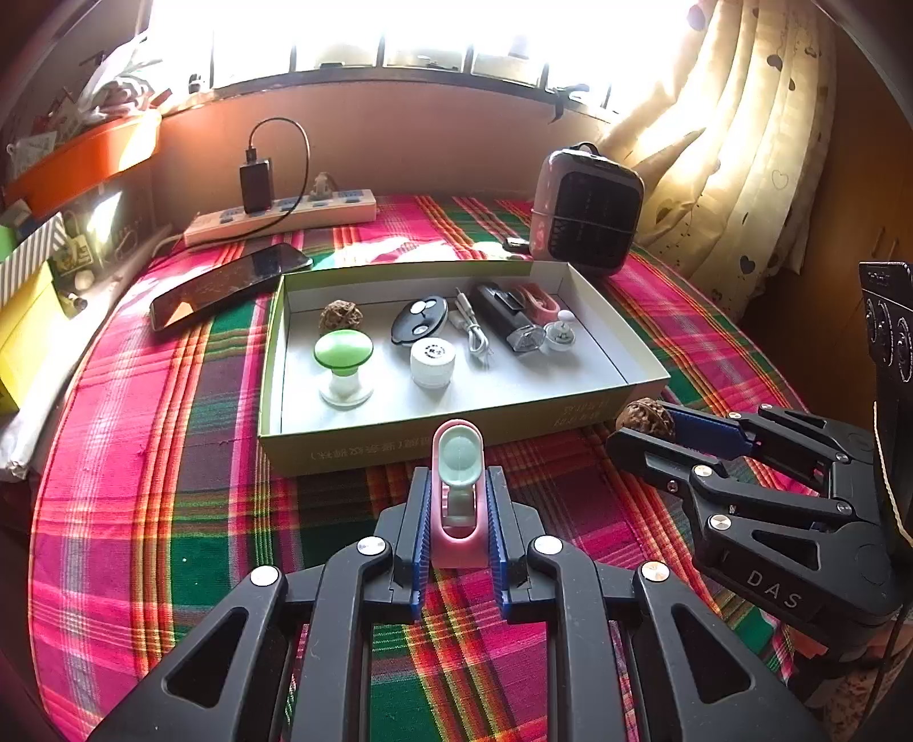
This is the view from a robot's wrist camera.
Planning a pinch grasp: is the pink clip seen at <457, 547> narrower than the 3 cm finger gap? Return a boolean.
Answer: true
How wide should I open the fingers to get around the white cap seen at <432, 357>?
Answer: 2.6 cm
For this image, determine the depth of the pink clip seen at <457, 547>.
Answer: 9.9 cm
